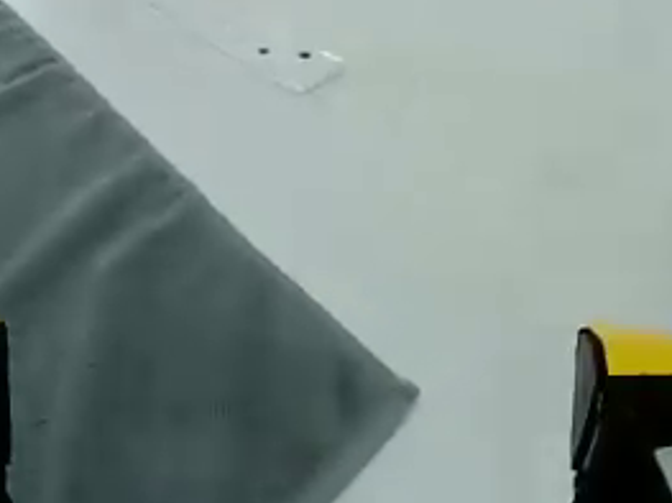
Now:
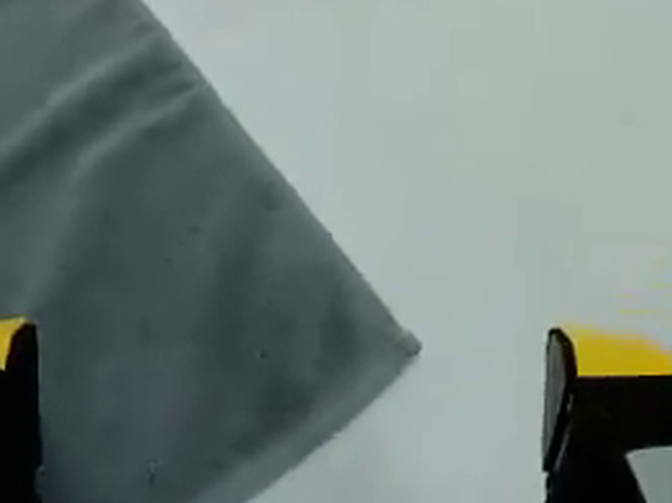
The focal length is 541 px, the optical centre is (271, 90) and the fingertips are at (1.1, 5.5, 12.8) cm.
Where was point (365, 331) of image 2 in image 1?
[369, 385]
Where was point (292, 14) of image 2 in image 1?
[262, 121]
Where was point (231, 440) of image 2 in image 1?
[265, 494]
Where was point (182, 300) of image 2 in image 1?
[204, 379]
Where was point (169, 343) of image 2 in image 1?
[197, 416]
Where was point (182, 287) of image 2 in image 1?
[202, 369]
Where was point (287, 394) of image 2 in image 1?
[307, 449]
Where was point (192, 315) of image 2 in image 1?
[215, 391]
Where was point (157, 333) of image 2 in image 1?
[184, 409]
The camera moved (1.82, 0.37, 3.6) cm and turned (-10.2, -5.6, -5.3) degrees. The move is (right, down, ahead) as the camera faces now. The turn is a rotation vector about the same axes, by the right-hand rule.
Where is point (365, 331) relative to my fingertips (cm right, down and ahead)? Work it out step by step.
Match in image 1: (369, 385)
Lens distortion: too large to triangulate
Estimated depth ≈ 19.5 cm
Right of the camera ≈ 3.7 cm
Down from the camera ≈ 9.5 cm
Offset = (right, down, depth) - fingertips = (3.7, 9.5, 19.5) - (1.1, 5.5, 12.8) = (2.6, 4.0, 6.7) cm
Between the fingers? no
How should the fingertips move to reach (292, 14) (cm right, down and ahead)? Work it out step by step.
Match in image 1: (262, 121)
Lens distortion: small
With the camera's turn undone = (262, 121) rotated by (10.2, 5.6, 5.3) degrees = (317, 26)
Parallax in x = 317 - 292 = 25 px
Pixels from centre = 317 - 271 = 46 px
Depth = (focal length × move right - pixels from centre × move ahead) / parallax = (541 × 1.82 - 46 × 3.6) / 25 = (984.62 - 165.6) / 25 = 819.02 / 25 = 32.8 cm
Right of the camera = (x - centre x) × depth / focal length = (292 - 271) × 32.8 / 541 = 1.3 cm
Down from the camera = (y - centre y) × depth / focal length = (14 - 90) × 32.8 / 541 = -4.6 cm
Offset = (right, down, depth) - fingertips = (1.3, -4.6, 32.8) - (1.1, 5.5, 12.8) = (0.2, -10.1, 20.0) cm
Between the fingers? no
